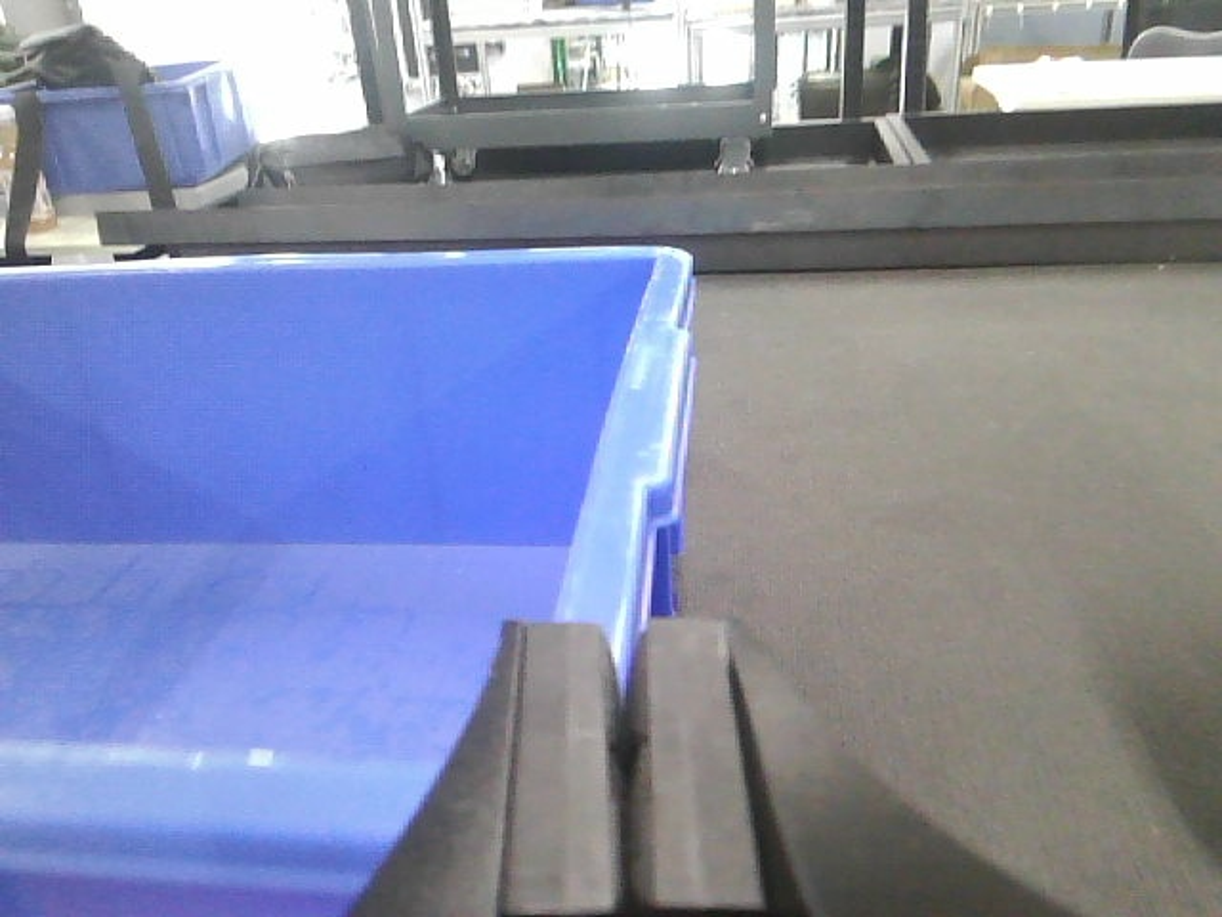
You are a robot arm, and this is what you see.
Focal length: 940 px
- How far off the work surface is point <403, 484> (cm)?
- Its height is 4.1 centimeters.
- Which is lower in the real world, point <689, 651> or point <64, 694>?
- Point <64, 694> is lower.
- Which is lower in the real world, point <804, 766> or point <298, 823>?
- Point <298, 823> is lower.
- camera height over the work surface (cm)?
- The camera is at 30.1 centimeters.
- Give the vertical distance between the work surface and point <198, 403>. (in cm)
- Its height is 9.0 centimeters.
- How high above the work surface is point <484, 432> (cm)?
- It's 7.5 centimeters up.
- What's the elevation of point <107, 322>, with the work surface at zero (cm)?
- Its height is 13.8 centimeters.
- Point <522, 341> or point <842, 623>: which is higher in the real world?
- Point <522, 341> is higher.
